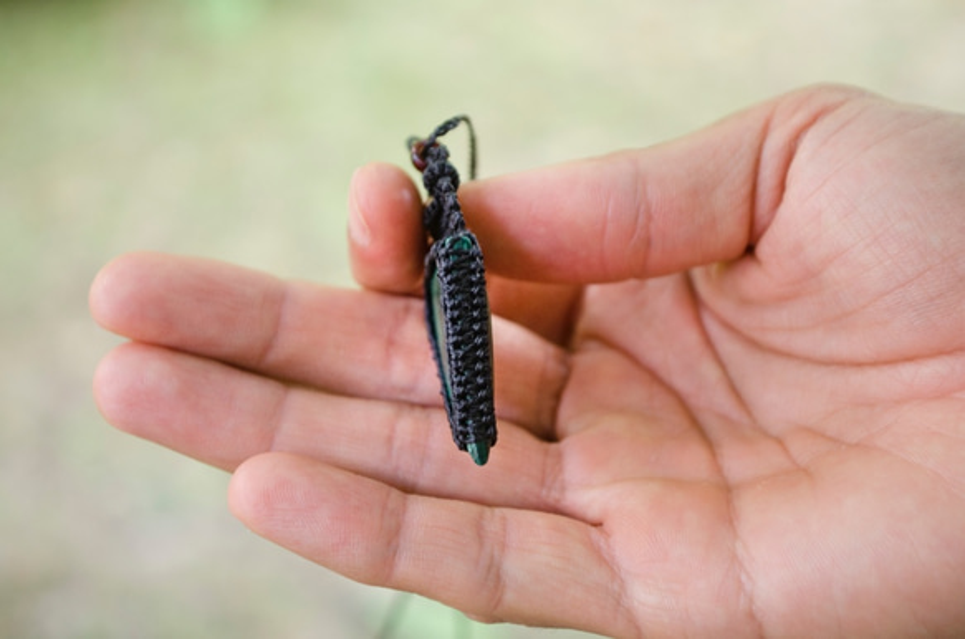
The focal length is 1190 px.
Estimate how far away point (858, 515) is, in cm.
19.0
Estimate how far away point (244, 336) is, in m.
0.215
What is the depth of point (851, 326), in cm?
21.0
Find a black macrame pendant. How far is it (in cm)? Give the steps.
Location: (456, 298)
Edges: (436, 129), (479, 464)
Apparent size = sqrt((479 - 436)^2 + (464 - 129)^2) = 338 px
Real size ≈ 5.5 cm
Distance from the camera = focal length * real size / apparent size = 1190 * 5.5 / 338 = 19.4 cm
